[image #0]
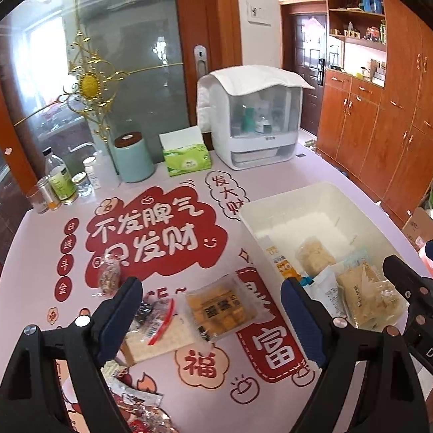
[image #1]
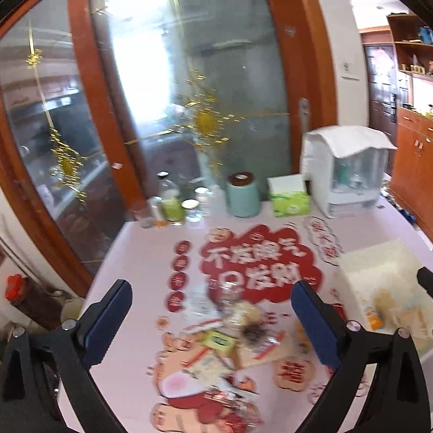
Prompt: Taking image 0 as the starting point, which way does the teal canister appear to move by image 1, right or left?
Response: right

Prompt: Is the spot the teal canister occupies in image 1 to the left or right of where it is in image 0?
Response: right

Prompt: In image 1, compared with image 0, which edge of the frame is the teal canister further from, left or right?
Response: left

